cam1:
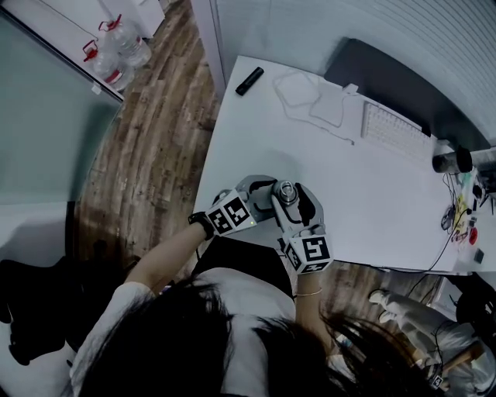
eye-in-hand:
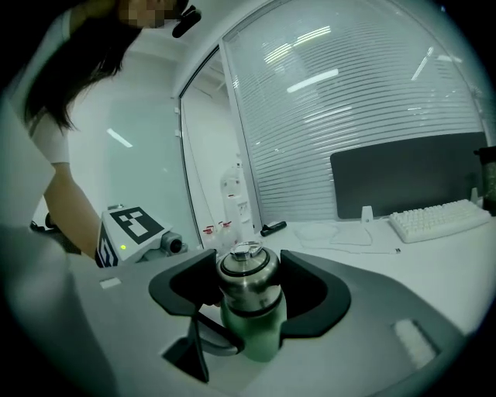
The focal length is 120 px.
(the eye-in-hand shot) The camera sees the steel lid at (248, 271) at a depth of 84 millimetres.
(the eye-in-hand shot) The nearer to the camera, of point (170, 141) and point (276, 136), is point (276, 136).
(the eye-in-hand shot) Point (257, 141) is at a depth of 569 millimetres.
